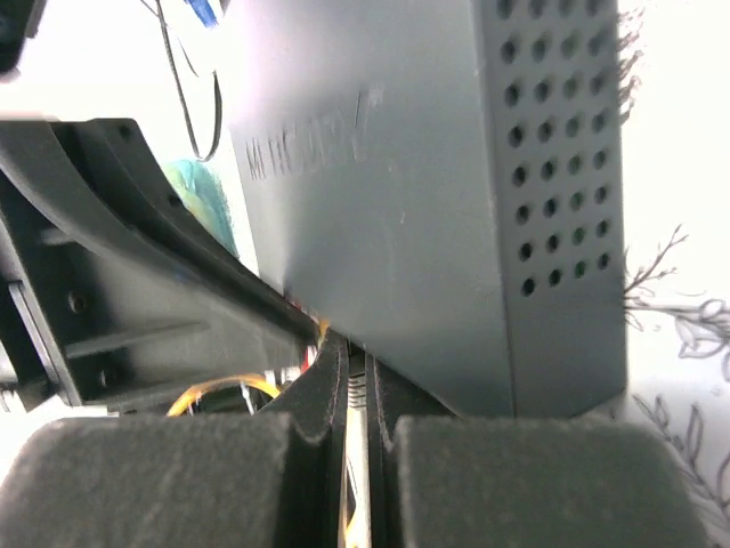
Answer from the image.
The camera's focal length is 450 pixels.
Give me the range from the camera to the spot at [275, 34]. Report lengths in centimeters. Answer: About 11.2 cm from the camera.
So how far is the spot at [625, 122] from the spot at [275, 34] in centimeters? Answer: About 8.6 cm, straight-line.
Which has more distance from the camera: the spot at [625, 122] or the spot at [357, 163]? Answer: The spot at [357, 163] lies farther out.
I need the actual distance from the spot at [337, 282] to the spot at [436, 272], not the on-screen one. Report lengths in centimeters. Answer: Roughly 4.9 cm.
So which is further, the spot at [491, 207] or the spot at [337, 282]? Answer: The spot at [337, 282] sits farther back.
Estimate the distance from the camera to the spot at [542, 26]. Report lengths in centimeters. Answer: Its depth is about 5.4 cm.
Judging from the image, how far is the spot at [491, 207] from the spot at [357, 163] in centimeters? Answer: It's about 3.8 cm.
